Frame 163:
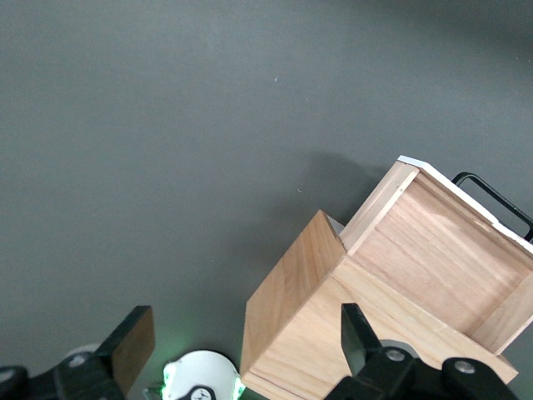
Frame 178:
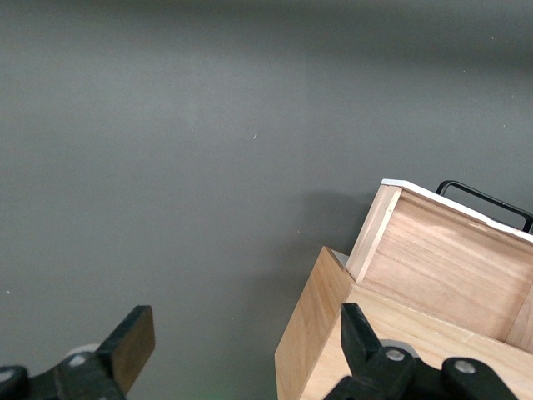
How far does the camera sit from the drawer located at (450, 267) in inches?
21.0 inches
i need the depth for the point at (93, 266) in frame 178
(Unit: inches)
25.4 inches
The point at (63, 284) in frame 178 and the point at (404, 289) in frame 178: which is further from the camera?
the point at (63, 284) in frame 178
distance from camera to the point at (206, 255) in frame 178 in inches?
25.5 inches
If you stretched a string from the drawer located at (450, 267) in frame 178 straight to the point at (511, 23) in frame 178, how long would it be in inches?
18.5 inches
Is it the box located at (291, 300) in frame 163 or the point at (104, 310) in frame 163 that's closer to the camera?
the box located at (291, 300) in frame 163
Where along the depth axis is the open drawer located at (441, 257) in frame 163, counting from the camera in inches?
20.8 inches
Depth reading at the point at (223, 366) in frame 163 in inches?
28.2 inches
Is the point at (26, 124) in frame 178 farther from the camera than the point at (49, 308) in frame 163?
no
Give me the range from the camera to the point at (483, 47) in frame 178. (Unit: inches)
23.7 inches
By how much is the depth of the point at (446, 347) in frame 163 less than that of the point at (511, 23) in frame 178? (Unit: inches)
4.9 inches
